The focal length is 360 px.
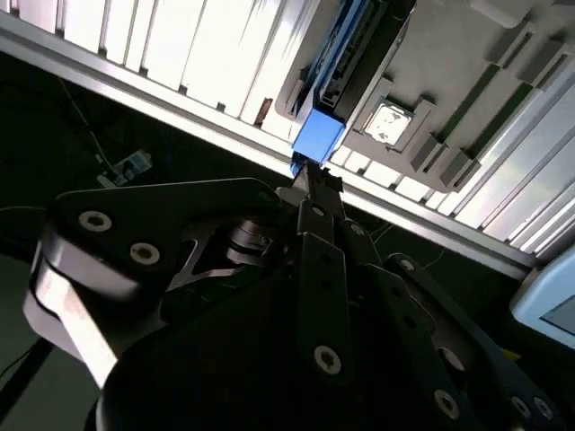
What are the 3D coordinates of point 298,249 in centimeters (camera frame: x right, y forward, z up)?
(0.3, 9.6, -1.0)

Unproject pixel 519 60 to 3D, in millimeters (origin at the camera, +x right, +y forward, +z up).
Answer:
(200, 301, 131)

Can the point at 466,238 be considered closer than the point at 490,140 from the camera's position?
No

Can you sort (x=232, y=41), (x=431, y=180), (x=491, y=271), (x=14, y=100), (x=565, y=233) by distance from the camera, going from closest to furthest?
(x=232, y=41) < (x=431, y=180) < (x=565, y=233) < (x=14, y=100) < (x=491, y=271)

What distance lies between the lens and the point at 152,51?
328mm

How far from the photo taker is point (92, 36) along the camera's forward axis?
1.060 feet

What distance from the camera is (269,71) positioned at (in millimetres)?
331

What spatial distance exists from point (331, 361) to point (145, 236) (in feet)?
0.155

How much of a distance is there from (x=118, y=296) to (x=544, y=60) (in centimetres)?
35.6

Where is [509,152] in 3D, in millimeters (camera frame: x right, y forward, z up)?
(226, 355, 62)

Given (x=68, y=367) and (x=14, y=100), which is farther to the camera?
(x=68, y=367)

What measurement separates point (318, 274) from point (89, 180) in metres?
1.471

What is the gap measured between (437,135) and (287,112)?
5.75 inches

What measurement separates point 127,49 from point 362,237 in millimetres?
313

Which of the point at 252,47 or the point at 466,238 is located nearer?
the point at 252,47

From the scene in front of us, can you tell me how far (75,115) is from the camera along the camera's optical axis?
3.973 feet

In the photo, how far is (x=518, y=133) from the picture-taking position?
0.344m

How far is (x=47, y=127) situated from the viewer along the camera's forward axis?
4.067ft

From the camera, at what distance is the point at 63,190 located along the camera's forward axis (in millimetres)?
1369

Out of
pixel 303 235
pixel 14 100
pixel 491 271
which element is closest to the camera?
pixel 303 235

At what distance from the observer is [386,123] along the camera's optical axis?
12.94 inches

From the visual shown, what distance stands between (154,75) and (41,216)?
143.0 centimetres

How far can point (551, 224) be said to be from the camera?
1.299 feet
